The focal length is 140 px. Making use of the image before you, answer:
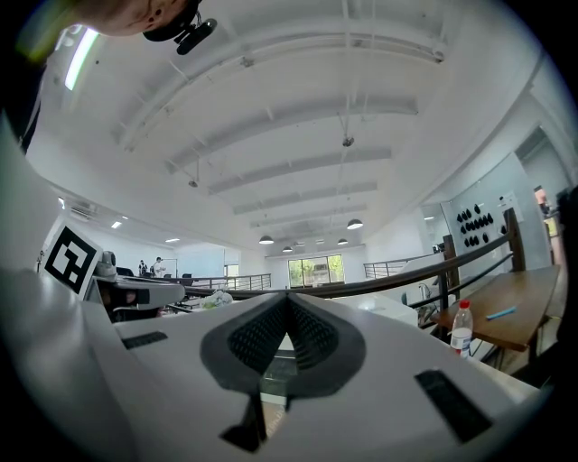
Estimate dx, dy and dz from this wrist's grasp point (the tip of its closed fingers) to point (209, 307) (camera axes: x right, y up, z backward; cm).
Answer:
(-38.6, -33.4, -44.2)

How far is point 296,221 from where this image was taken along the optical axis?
5886 millimetres

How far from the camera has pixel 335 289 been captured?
2.675 feet

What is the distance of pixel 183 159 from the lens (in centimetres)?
247.8

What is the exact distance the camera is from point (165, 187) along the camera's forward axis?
9.700 feet

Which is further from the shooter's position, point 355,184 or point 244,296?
point 355,184

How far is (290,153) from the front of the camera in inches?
119.08

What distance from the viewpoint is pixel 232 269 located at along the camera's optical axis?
5.602m

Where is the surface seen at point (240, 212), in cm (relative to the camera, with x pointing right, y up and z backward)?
(-192.9, 60.1, -513.1)

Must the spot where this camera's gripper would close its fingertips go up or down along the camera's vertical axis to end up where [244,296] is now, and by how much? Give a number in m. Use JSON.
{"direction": "down", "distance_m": 0.447}

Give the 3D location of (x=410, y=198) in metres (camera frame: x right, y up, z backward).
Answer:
(2.954, 0.708, -2.655)

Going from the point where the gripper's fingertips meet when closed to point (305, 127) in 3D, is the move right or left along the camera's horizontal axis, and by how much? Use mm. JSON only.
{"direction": "right", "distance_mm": 321}

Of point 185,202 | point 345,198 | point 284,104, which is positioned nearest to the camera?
point 284,104

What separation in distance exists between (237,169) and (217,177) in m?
0.685

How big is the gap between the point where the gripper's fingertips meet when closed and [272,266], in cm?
710.3

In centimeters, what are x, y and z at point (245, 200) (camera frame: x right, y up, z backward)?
(-164.3, 99.5, -480.8)

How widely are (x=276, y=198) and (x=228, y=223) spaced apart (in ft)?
7.639

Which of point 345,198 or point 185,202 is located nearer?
point 185,202

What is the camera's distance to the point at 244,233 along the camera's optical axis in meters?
6.068

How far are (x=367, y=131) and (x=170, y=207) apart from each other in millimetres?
5832

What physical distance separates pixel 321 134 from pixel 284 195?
2.515 metres

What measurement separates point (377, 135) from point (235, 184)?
389.2 cm

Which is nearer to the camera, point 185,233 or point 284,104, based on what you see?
point 284,104

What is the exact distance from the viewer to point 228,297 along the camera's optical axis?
601 mm

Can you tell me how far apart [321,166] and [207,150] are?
106.79 inches

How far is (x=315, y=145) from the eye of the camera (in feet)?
9.252

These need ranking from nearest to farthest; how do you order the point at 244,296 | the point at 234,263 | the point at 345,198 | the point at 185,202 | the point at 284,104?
the point at 244,296 < the point at 284,104 < the point at 185,202 < the point at 345,198 < the point at 234,263
